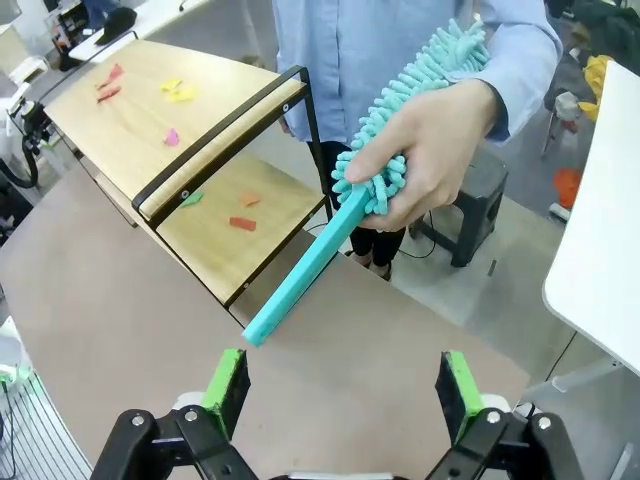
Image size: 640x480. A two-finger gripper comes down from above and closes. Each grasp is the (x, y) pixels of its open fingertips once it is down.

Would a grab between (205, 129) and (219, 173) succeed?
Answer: Yes

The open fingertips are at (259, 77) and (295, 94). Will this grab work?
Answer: No

